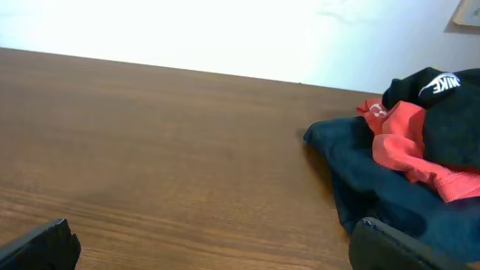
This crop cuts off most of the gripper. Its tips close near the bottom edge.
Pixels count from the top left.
[request] The gripper should point straight at the small white logo located at (446, 81). How far must it move in each in-plane direction? Measure in centimetres. Format: JSON Use signs: + is left and up.
[reply] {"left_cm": -25.1, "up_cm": 1.7}
[request] Is the black garment located at (461, 99) beyond where the jaws end up after a 44 centimetres advance along their pointing direction? Format: JSON
[reply] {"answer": false}
[request] depth from camera for the small white logo located at (446, 81)
Measure in centimetres. Format: JSON
[reply] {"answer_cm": 31.3}
[request] Tell me the sideways distance I'd have to cover to line up with the black garment located at (461, 99). Measure in centimetres. Format: JSON Use signs: + is left.
[reply] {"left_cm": -24.8}
